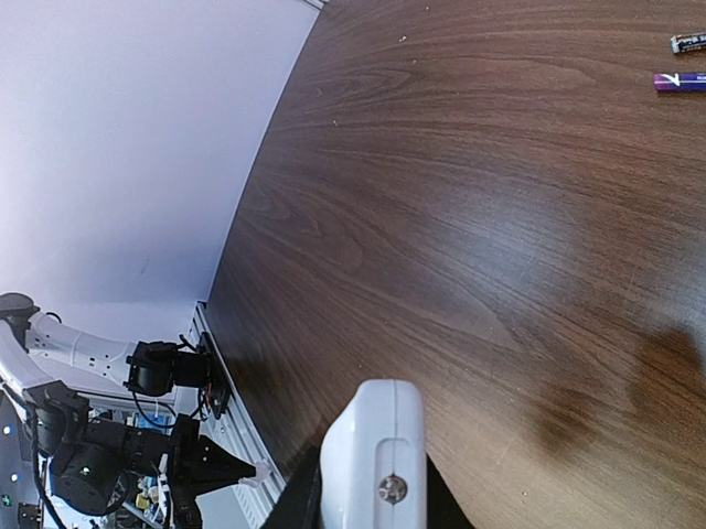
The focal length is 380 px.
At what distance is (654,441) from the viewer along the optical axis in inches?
5.20

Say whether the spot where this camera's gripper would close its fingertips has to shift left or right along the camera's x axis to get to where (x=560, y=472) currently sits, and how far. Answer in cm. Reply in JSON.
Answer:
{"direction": "right", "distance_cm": 11.3}

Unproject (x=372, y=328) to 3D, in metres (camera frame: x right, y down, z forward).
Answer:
(0.012, 0.058, 0.322)

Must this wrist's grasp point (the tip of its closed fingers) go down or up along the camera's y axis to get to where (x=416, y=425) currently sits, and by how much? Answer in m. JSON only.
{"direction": "up", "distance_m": 0.020}

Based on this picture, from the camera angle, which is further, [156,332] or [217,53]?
[156,332]

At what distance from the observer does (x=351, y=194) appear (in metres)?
0.395

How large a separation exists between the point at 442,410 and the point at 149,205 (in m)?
0.663

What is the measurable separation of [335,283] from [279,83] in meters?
0.547

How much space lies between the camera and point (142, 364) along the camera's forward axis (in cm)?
50.0

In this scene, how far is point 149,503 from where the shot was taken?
1449mm

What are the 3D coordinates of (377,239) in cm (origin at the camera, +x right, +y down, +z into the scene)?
(1.8, -2.1, 34.3)

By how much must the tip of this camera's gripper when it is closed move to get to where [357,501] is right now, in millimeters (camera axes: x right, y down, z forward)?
(-2, -10, -32)

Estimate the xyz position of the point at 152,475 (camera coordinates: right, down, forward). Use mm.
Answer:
(-231, 239, 329)

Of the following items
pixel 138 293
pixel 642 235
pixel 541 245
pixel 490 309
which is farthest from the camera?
pixel 138 293

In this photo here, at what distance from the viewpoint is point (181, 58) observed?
60.1cm

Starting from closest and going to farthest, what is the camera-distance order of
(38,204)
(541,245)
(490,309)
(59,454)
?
1. (541,245)
2. (490,309)
3. (59,454)
4. (38,204)

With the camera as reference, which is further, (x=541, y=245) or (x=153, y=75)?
(x=153, y=75)

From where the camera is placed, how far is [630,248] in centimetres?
16.8

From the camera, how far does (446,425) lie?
238 mm

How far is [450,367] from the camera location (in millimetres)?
249

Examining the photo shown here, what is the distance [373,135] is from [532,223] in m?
0.223

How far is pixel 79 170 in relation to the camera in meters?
0.560

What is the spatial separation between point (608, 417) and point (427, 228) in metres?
0.194

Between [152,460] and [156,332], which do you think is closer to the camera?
[152,460]

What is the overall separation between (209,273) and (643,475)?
31.21 inches

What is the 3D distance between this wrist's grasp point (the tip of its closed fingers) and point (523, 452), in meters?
0.150

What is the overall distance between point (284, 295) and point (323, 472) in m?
0.394
